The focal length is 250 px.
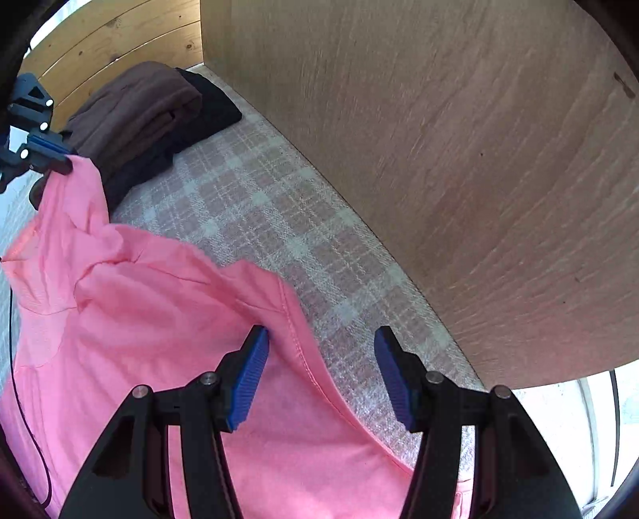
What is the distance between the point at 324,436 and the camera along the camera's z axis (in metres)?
0.108

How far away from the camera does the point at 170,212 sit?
16.4cm

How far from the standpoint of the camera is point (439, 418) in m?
0.055

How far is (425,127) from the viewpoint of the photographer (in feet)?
0.267

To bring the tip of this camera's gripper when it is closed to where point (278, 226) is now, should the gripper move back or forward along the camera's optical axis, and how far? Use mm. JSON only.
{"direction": "forward", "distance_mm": 30}

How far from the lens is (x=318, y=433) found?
0.109 m

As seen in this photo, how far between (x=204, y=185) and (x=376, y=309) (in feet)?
0.515

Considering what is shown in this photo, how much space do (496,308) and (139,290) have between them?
0.642ft

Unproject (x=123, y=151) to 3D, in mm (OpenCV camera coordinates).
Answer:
(-170, -99, 143)

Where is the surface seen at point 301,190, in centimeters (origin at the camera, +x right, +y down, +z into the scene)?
(-1.4, -5.5, 17.0)

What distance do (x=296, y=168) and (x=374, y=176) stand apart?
76 millimetres

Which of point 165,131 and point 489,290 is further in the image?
point 165,131

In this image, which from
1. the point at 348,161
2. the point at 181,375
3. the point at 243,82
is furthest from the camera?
the point at 243,82

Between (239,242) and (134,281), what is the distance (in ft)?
0.249

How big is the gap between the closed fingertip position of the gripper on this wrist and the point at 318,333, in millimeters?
5

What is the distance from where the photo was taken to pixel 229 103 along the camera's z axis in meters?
0.196

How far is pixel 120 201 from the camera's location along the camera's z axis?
167 mm

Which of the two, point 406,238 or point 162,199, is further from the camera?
point 162,199

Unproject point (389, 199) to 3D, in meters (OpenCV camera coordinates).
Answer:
(0.037, -0.036, 0.125)

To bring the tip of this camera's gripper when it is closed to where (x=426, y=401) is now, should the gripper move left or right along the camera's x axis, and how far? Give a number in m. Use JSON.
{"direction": "right", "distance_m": 0.034}

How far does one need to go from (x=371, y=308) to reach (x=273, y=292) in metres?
0.056

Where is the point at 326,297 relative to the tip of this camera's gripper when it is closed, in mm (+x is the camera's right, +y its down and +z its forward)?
(2, -18, 12)

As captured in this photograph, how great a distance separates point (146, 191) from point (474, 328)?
0.264 metres

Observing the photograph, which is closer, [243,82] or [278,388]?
[278,388]

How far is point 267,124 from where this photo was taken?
200 millimetres

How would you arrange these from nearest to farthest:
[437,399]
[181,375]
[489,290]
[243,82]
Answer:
[437,399] < [489,290] < [181,375] < [243,82]

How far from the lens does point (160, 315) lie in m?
0.123
